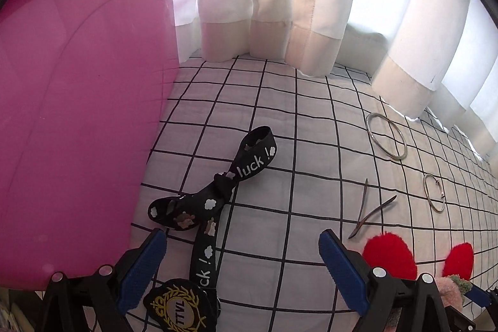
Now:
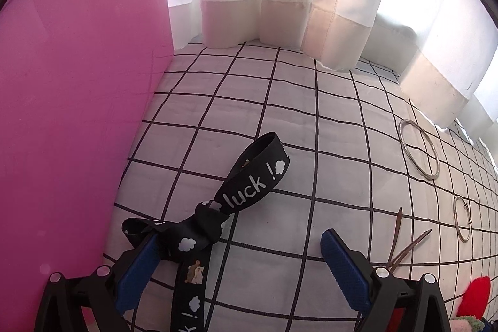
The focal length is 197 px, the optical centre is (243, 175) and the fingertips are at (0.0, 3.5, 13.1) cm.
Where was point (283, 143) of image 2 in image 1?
[272, 134]
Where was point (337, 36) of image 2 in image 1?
[313, 49]
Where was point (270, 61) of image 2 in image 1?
[259, 72]
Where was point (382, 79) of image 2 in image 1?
[355, 81]
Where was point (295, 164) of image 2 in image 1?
[279, 148]
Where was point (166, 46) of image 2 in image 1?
[172, 60]
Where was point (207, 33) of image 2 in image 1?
[207, 49]
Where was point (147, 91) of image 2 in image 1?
[161, 98]
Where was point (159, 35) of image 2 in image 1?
[167, 51]
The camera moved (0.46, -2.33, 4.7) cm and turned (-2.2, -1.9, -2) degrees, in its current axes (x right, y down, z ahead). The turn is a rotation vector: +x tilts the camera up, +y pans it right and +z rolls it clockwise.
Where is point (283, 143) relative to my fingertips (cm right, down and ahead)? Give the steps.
Same point in image 1: (272, 134)
Lens distortion: too large to triangulate
Depth ≈ 14.5 cm
Right of the camera = (x - centre x) × depth / focal length = (283 - 243) × 14.5 / 197 = 2.9 cm
Down from the camera = (y - centre y) × depth / focal length = (143 - 175) × 14.5 / 197 = -2.4 cm
Offset = (right, down, depth) - fingertips = (2.9, -2.4, 14.5) - (0.0, 3.5, 13.1) = (2.9, -5.9, 1.4) cm
Between the fingers? no
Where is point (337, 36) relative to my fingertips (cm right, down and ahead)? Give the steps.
Same point in image 1: (313, 49)
Lens distortion: too large to triangulate
Depth ≈ 15.7 cm
Right of the camera ≈ 10.2 cm
Down from the camera ≈ -15.2 cm
Offset = (right, down, depth) - fingertips = (10.2, -15.2, 15.7) - (0.0, 3.5, 13.1) = (10.2, -18.7, 2.6) cm
Between the fingers? no
